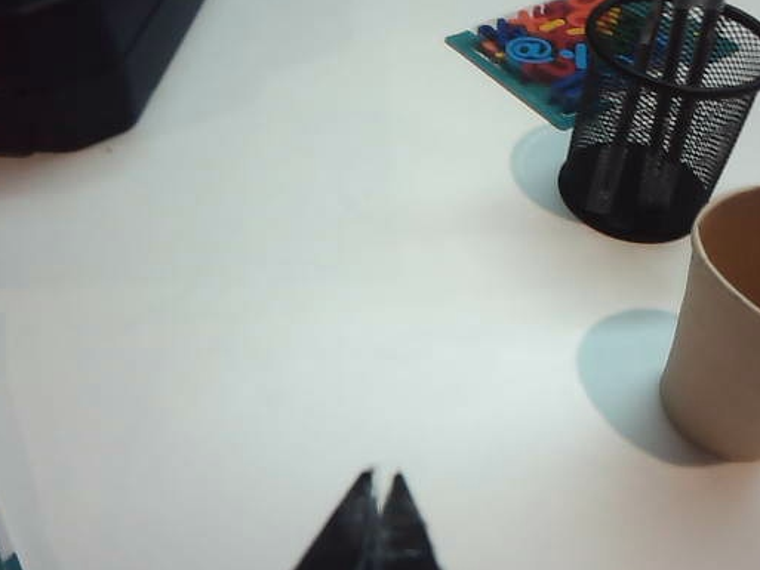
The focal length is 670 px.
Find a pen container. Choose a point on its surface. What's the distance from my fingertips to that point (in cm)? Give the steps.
Where the fingertips would meet: at (379, 500), depth ≈ 9.5 cm
Pen container: at (667, 99), depth ≈ 29.5 cm
Forward = object depth − fingertip depth = 29.5 − 9.5 = 20.0 cm
Right of the fingertips ≈ 10.6 cm
Down from the fingertips ≈ -9.6 cm
Distance = √(forward² + right² + down²) = √(20.0² + 10.6² + (-9.6)²) = 24.6 cm
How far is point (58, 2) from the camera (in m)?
0.34
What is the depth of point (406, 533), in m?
0.08
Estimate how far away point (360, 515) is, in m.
0.09
